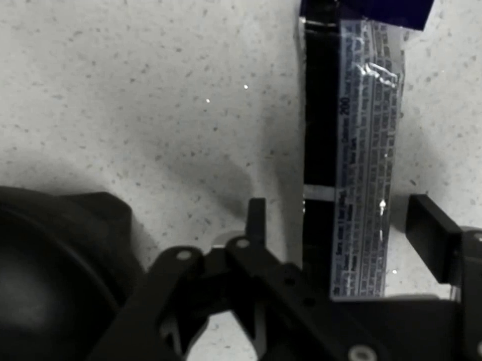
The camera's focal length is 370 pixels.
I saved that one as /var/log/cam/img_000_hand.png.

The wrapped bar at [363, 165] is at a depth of 13.9 cm.
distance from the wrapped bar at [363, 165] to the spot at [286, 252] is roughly 6.2 cm
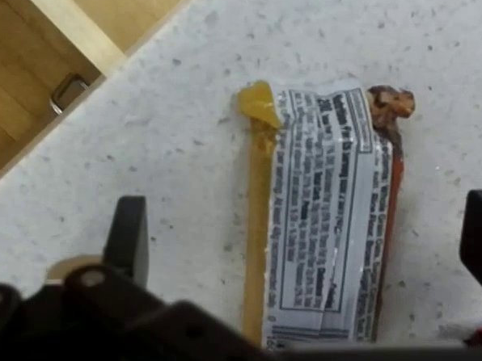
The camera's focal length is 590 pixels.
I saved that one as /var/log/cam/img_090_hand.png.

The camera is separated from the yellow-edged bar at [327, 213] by 17.0 cm.
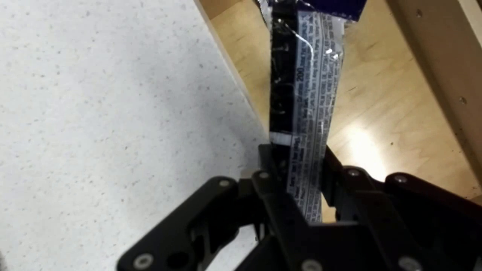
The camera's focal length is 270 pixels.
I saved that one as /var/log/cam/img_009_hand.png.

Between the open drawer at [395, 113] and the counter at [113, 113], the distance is 30.4 cm.
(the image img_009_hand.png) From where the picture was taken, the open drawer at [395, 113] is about 32.7 cm away.
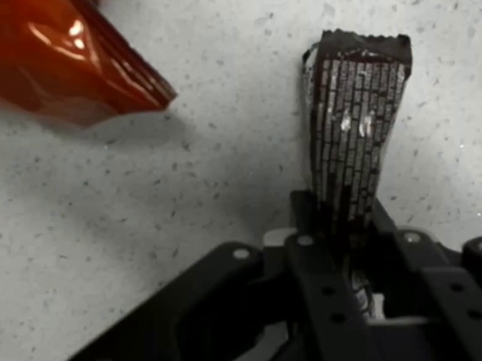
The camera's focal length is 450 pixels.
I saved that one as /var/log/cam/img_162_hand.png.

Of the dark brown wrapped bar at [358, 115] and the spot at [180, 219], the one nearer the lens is the dark brown wrapped bar at [358, 115].
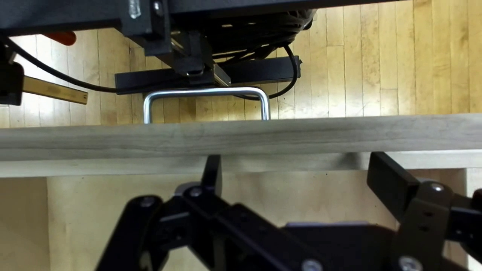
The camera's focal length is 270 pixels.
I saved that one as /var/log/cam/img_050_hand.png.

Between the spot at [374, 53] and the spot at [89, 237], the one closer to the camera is the spot at [89, 237].
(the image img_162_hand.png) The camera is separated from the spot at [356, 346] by 7.8 cm.
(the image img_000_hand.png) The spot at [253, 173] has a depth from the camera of 17.0 cm.
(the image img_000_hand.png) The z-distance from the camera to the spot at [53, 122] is 18.2 cm.
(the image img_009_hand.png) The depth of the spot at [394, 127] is 32.9 cm.
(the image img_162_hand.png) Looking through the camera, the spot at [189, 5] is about 16.7 cm away.
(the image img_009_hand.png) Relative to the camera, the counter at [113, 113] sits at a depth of 21.4 cm.
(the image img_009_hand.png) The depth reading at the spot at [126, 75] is 20.8 cm.
